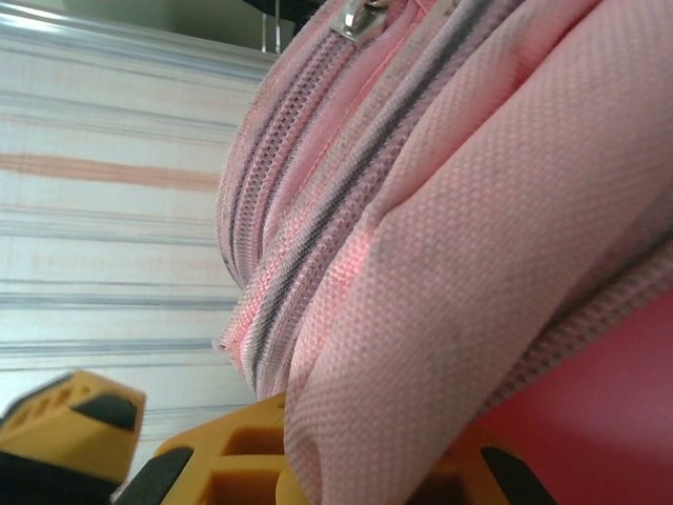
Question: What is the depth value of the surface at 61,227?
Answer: 68.0 cm.

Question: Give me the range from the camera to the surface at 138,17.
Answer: 80.8 cm.

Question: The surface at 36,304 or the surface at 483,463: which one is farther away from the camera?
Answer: The surface at 36,304.

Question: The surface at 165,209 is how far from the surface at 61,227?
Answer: 16.5 cm.

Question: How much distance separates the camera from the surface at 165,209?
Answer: 73.8 cm.

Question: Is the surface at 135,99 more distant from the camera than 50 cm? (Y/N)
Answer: Y.

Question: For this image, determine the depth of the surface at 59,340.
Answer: 66.1 cm.

